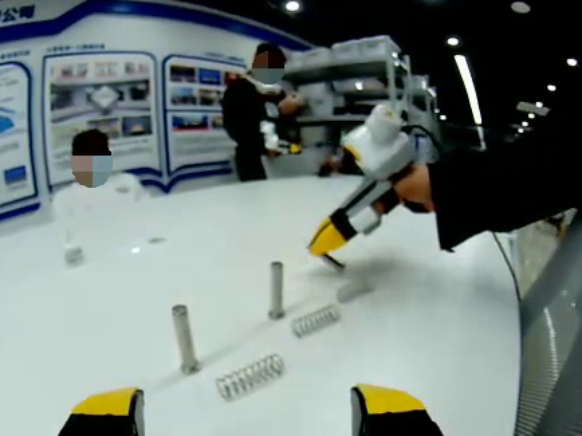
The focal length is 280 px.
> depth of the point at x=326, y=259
0.367 m
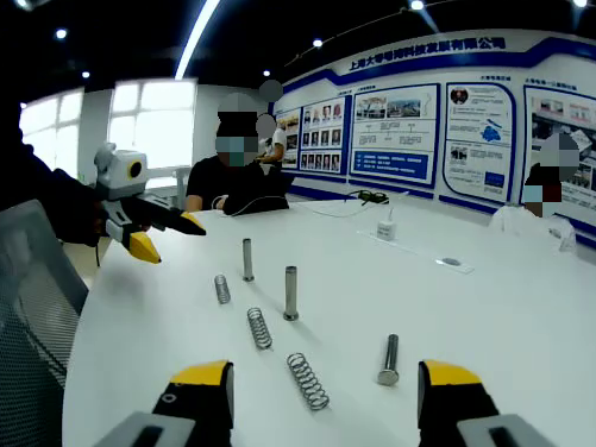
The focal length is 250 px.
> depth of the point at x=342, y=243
0.510 m
